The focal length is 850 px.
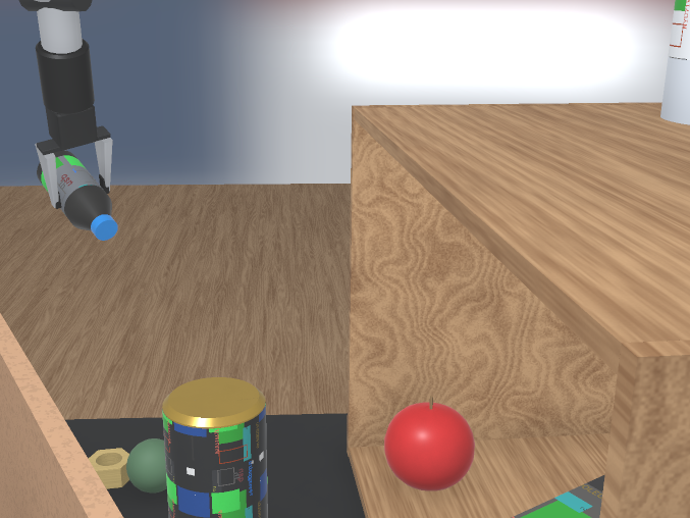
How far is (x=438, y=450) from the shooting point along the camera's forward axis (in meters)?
0.615

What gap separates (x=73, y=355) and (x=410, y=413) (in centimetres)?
214.0

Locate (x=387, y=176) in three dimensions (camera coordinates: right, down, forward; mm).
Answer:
(32, -62, 642)

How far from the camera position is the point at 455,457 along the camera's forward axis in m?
0.619

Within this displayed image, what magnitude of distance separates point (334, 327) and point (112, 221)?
71.70 inches

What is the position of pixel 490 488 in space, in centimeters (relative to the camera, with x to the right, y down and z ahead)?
(11.2, 17.6, 65.1)

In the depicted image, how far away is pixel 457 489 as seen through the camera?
649 mm

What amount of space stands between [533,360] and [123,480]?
0.344 meters

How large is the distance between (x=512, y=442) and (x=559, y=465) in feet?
0.157

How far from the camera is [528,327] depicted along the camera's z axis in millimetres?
696

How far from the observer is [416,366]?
0.693m

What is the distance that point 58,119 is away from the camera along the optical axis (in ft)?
3.211

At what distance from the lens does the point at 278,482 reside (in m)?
0.669

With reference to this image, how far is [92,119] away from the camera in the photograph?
3.295ft

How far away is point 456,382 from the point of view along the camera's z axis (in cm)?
70.2

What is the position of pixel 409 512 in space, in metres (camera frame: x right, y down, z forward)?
(0.047, 0.185, 0.619)
